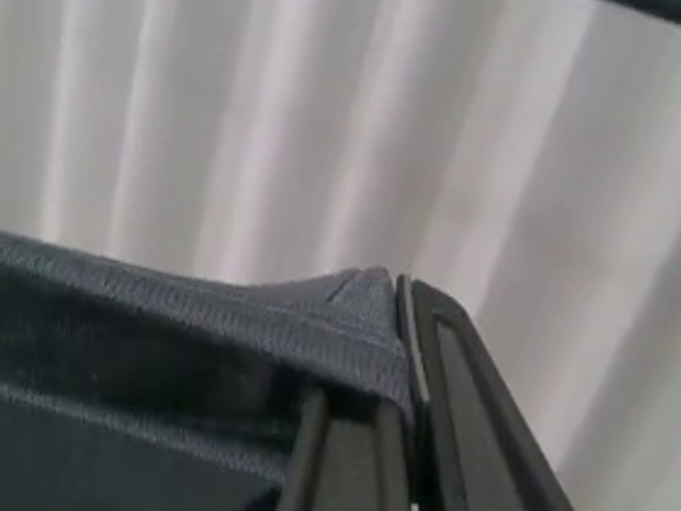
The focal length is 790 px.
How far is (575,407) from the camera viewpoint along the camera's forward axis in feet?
3.580

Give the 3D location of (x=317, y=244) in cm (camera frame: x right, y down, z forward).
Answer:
(-4.0, -1.5, 126.9)

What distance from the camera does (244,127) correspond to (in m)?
1.289

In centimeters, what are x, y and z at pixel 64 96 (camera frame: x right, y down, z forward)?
(-50.7, -28.9, 145.7)

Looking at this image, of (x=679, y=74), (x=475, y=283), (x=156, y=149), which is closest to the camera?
(x=679, y=74)

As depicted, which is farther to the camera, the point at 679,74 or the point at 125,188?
the point at 125,188

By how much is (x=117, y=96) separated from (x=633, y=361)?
0.955 metres

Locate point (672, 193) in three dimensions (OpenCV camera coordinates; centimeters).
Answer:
(40.9, -7.5, 98.9)

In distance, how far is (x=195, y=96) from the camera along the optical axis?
1325mm

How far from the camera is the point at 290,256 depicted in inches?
50.86

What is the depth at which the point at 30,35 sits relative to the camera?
1.471m

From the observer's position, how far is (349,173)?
1.207 m

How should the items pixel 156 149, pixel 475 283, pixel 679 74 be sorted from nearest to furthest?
pixel 679 74 → pixel 475 283 → pixel 156 149

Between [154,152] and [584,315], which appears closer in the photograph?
[584,315]

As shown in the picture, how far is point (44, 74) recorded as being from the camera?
148.8 centimetres

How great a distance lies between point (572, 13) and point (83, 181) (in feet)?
3.035

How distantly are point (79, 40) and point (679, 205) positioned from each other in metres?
1.026

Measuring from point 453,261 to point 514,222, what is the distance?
11.0 cm

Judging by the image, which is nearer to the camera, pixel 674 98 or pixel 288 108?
pixel 674 98

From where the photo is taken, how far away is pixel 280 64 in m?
1.224

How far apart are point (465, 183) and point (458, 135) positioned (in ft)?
0.224

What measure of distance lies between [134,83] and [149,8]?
0.409 feet

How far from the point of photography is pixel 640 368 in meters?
1.044
